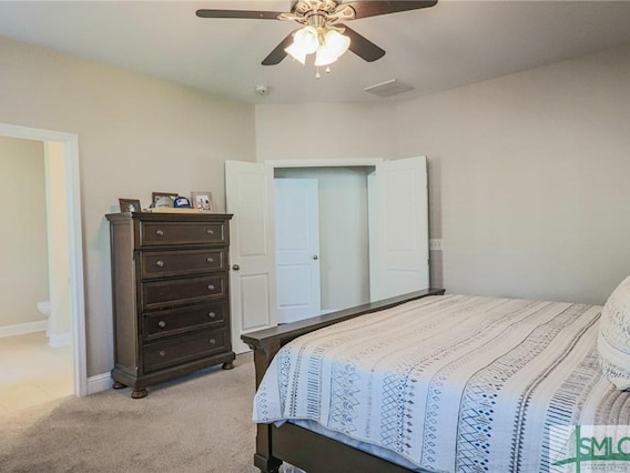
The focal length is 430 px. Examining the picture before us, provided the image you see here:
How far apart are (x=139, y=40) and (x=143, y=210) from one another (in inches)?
50.8

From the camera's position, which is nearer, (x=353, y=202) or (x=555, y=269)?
(x=555, y=269)

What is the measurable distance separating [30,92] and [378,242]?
341 centimetres

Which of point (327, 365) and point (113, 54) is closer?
point (327, 365)

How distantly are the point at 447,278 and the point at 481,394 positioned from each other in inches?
123

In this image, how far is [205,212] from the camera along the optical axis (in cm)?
358

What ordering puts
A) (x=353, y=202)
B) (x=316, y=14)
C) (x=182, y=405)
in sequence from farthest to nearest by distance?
(x=353, y=202), (x=182, y=405), (x=316, y=14)

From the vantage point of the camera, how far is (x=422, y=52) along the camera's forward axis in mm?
3338

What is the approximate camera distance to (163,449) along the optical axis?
7.67 feet

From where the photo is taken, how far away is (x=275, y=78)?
3760 millimetres

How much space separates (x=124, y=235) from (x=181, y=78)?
1.50 m

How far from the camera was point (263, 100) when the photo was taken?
14.4 feet

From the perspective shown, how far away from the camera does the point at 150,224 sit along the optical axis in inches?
125

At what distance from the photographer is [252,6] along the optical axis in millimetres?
2572

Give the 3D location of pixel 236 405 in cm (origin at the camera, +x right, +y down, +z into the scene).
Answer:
(-54, 116, 291)

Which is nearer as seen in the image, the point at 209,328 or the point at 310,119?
the point at 209,328

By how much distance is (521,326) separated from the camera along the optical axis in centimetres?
213

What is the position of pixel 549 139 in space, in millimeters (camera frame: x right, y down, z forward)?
(2025, -839, 3707)

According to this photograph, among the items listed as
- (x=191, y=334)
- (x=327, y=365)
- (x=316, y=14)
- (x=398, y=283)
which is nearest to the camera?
(x=327, y=365)

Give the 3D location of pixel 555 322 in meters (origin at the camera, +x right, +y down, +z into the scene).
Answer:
(1.25, 0.45, 2.24)

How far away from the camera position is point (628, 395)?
4.22ft

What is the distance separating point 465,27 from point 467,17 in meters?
0.15

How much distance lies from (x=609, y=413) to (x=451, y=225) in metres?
3.24
